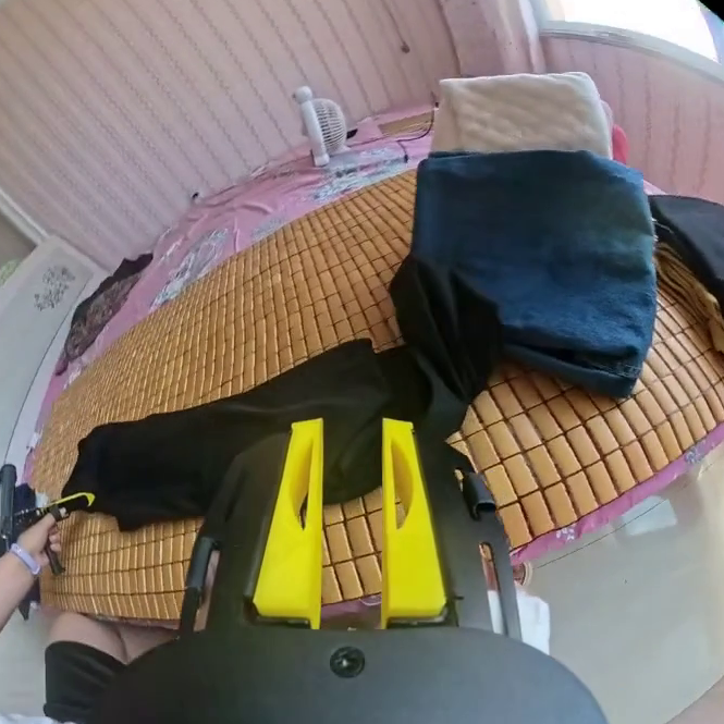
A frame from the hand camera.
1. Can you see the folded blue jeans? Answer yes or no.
Yes.
